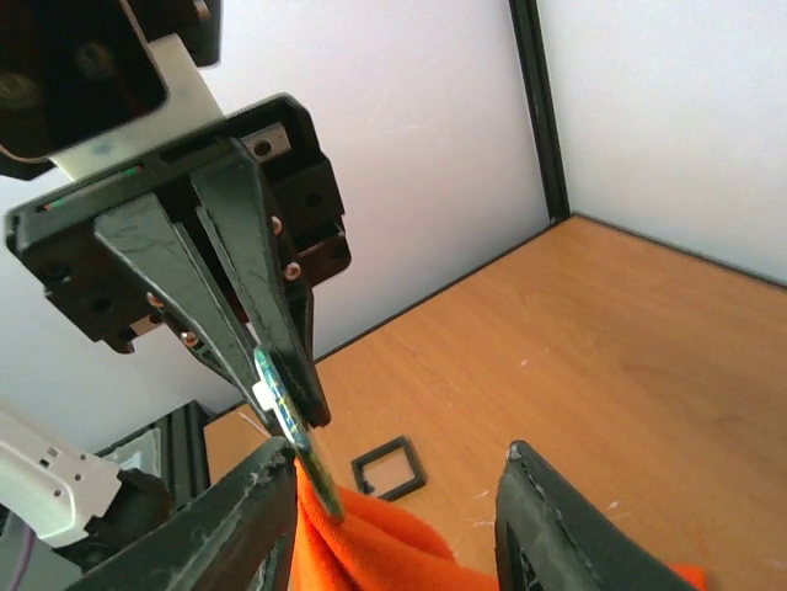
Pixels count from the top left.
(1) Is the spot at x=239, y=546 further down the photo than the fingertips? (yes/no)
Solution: yes
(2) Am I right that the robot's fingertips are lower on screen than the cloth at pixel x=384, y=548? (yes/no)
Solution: no
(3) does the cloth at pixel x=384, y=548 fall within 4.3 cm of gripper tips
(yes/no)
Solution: yes
